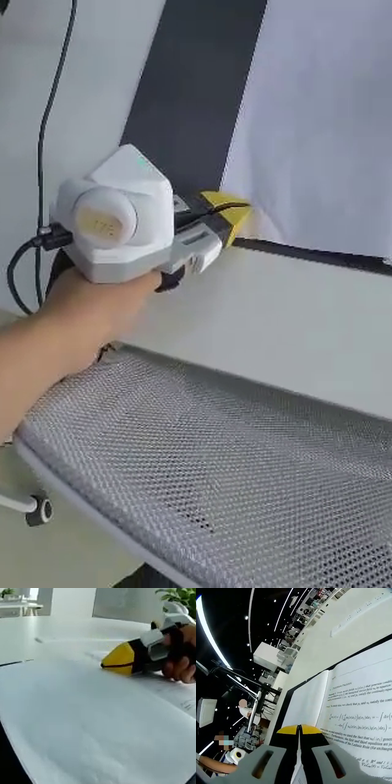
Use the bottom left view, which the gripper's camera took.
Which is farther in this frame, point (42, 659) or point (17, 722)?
point (42, 659)

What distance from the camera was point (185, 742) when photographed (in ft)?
0.575

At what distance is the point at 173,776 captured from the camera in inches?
5.50

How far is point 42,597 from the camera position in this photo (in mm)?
2796

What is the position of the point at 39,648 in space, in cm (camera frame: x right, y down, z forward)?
(-12.9, -8.6, 42.5)

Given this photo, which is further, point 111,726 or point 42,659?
point 42,659

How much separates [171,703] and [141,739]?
0.088 m

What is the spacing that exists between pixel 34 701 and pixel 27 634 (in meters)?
0.404

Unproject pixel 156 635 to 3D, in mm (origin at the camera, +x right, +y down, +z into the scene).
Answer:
(86, -76, 277)

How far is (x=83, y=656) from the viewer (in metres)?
0.361

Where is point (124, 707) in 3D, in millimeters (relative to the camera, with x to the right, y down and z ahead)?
(30, 24, 221)

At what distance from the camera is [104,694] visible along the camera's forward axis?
244 millimetres

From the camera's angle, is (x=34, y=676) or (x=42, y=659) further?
(x=42, y=659)

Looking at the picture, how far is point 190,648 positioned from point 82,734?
226 mm

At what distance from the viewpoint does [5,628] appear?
2.037 ft

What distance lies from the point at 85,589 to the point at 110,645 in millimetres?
2718

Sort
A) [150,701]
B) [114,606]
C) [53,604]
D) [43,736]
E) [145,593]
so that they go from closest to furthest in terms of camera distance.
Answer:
[43,736], [150,701], [53,604], [145,593], [114,606]

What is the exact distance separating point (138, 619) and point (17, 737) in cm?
327.6

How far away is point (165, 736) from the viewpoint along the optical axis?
182 mm

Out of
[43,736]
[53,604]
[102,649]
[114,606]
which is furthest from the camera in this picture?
[114,606]

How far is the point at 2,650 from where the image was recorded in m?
0.394

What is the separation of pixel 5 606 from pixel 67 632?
2069 mm

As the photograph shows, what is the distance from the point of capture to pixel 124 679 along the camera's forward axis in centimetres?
28.7
